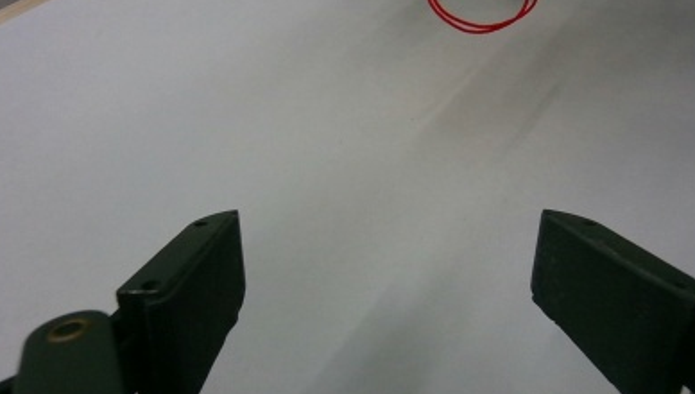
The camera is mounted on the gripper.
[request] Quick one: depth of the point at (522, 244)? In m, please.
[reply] 0.165
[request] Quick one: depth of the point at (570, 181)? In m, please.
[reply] 0.181
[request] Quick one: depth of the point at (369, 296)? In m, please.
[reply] 0.159
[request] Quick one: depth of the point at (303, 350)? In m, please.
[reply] 0.149
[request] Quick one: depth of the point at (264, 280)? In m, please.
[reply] 0.169
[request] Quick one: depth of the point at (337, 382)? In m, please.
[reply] 0.140
